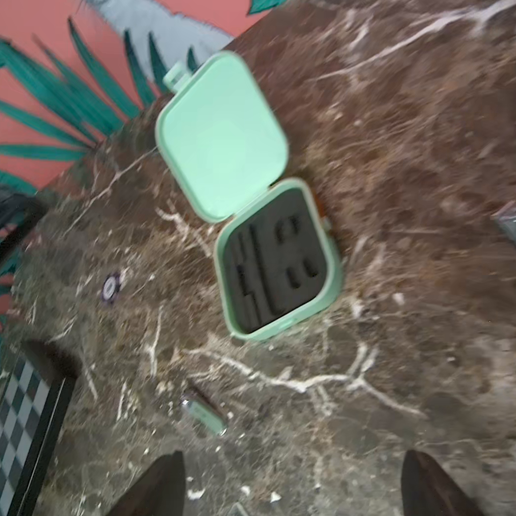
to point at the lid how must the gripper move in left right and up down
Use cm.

Left 6.0 centimetres, then up 6.4 centimetres.

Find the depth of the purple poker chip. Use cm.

Approx. 44.1 centimetres.

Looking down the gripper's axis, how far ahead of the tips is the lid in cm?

Approx. 24.5 centimetres.

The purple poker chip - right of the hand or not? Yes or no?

No.

